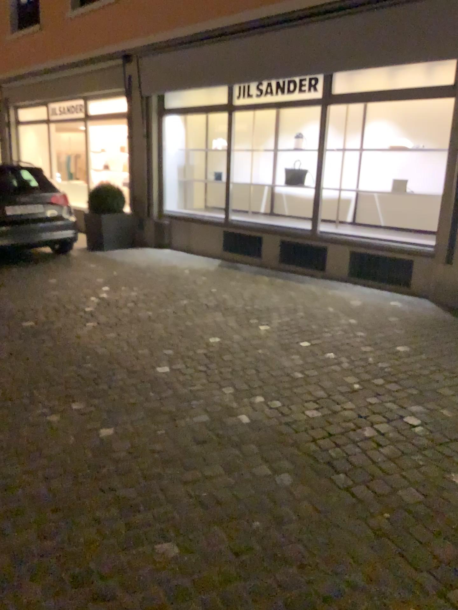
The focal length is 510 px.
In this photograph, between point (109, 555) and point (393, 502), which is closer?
point (109, 555)

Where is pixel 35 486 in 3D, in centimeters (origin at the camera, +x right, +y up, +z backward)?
(-85, -83, -225)

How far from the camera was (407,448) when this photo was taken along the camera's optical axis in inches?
101

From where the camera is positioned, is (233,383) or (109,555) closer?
(109,555)

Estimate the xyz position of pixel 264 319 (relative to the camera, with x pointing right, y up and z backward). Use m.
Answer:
(0.33, -0.19, -4.56)

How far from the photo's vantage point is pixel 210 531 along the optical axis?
198 centimetres

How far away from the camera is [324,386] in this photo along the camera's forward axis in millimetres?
3271

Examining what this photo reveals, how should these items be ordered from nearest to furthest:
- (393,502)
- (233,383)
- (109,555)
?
(109,555)
(393,502)
(233,383)

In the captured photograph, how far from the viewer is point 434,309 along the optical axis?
4922mm

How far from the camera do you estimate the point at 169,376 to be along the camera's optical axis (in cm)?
343

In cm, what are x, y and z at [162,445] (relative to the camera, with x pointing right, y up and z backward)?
(-33, -75, -259)

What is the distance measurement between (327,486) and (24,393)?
196 centimetres

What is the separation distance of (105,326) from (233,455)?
7.40 feet

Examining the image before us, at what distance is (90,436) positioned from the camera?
8.75 feet

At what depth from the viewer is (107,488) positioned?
2232mm

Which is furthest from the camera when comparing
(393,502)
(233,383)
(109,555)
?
(233,383)

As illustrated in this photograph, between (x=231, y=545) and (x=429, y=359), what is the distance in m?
2.34

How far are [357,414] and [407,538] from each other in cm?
99

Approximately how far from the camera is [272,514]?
6.80 feet

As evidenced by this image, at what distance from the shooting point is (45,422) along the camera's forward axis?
2.83m

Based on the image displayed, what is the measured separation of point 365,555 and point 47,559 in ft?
3.75

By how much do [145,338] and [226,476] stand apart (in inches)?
77.9
